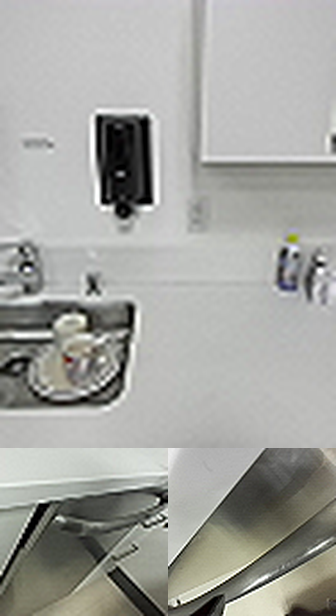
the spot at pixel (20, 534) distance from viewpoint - 46 centimetres
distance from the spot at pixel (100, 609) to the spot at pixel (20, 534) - 114 centimetres
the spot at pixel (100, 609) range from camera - 149 centimetres
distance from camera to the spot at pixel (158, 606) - 160 centimetres
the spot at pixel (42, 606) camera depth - 109 centimetres
